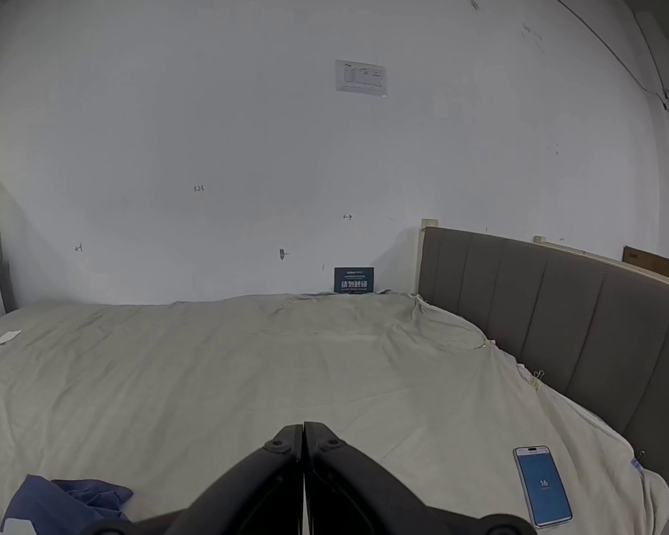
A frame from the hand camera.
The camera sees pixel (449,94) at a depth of 1127 mm.
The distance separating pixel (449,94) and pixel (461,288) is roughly 967 mm.
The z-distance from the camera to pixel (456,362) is 585 mm.
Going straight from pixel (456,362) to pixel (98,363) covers 882 mm.
